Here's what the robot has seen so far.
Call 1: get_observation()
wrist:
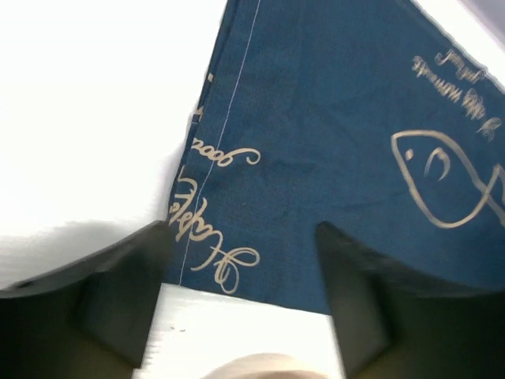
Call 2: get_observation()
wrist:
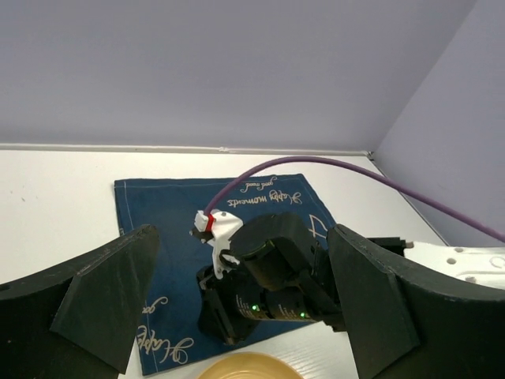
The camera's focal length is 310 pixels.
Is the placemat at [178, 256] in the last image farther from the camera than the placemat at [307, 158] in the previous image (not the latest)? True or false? True.
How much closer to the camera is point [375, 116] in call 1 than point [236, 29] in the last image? 31.5cm.
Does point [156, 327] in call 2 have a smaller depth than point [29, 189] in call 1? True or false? False.
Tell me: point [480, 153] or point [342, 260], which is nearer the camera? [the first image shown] Point [342, 260].
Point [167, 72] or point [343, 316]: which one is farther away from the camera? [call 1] Point [167, 72].
